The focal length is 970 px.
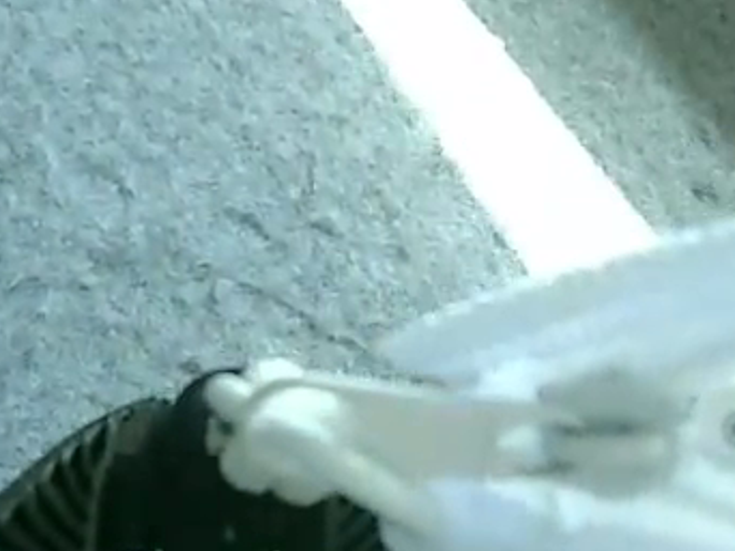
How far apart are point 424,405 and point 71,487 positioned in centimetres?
4.3

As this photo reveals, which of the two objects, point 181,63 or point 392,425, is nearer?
point 392,425

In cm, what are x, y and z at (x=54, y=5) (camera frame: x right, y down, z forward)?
(-8.7, -7.5, 26.0)

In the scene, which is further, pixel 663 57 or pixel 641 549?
pixel 663 57

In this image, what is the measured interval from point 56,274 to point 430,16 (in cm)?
17.6

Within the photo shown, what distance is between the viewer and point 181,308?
230 mm

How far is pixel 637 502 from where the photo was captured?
0.298ft

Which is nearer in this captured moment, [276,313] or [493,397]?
[493,397]

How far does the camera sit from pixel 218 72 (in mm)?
277

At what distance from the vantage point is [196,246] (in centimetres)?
24.2

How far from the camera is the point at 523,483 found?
95 mm

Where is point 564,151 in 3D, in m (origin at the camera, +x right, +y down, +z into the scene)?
(0.066, -0.042, 0.332)

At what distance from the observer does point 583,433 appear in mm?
94

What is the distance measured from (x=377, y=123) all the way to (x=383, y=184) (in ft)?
0.075

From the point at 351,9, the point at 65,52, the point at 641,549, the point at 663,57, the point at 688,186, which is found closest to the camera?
the point at 641,549

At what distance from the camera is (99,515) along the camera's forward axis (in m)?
0.108

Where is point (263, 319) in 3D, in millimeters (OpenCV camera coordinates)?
(-26, 11, 240)

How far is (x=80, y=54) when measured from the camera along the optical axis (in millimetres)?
255

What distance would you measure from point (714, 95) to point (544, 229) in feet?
0.433

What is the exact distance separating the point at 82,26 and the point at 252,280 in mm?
88

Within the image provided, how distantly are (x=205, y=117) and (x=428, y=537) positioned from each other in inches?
7.47

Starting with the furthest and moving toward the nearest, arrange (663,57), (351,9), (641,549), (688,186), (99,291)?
(663,57) > (688,186) > (351,9) > (99,291) > (641,549)

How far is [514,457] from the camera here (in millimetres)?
96
